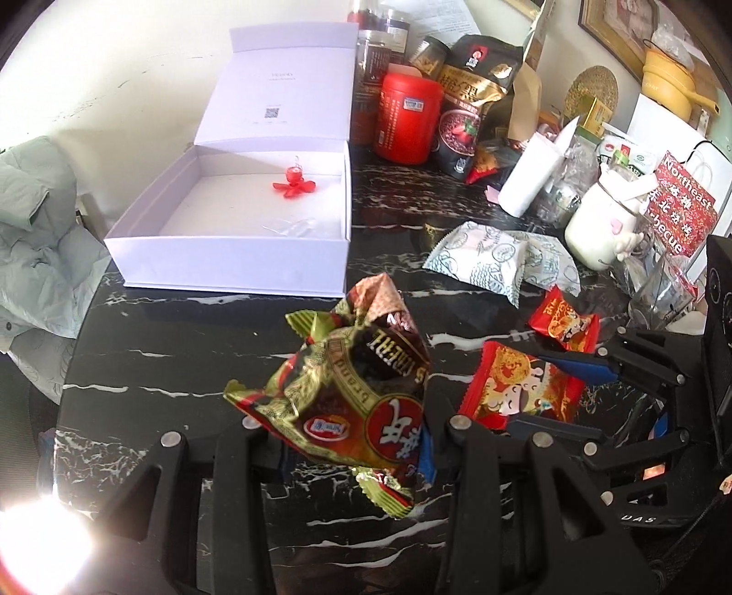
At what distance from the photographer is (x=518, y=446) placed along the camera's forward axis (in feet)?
0.216

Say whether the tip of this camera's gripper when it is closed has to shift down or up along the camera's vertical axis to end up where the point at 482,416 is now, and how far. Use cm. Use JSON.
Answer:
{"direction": "down", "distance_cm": 2.8}

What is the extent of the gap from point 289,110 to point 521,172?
35.0cm

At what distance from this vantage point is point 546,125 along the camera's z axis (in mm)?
429

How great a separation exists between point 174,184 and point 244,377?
26.9 cm

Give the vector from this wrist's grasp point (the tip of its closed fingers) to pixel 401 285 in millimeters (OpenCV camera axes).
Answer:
(41, -42, 125)

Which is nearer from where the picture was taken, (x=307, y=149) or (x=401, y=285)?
(x=401, y=285)

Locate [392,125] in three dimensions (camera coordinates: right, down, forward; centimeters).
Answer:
(5.7, -27.0, 39.4)

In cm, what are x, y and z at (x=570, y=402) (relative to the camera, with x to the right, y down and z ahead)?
(11.9, 6.1, 11.4)

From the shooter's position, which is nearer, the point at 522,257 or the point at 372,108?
the point at 522,257

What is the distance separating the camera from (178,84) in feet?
1.314

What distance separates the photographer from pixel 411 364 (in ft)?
0.247

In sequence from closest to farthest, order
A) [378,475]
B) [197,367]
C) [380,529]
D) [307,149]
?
[378,475] → [380,529] → [197,367] → [307,149]

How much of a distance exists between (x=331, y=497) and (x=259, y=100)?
1.545 feet

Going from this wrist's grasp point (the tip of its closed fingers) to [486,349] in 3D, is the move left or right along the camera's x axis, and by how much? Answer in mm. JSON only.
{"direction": "right", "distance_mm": 76}

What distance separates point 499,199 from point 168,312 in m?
0.465

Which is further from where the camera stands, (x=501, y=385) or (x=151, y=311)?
(x=151, y=311)

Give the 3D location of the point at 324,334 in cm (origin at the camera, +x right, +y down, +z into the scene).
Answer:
(-0.9, 1.1, 7.7)

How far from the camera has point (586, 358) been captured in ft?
0.396

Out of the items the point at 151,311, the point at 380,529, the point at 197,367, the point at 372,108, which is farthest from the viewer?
the point at 372,108

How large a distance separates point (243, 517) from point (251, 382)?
14.6 centimetres

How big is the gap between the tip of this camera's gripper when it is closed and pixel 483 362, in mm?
74

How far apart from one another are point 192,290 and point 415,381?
0.729ft

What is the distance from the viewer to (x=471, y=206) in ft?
1.248

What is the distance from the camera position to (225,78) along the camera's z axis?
0.325 meters

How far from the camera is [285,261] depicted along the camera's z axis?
20.4cm

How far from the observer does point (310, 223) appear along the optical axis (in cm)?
29.5
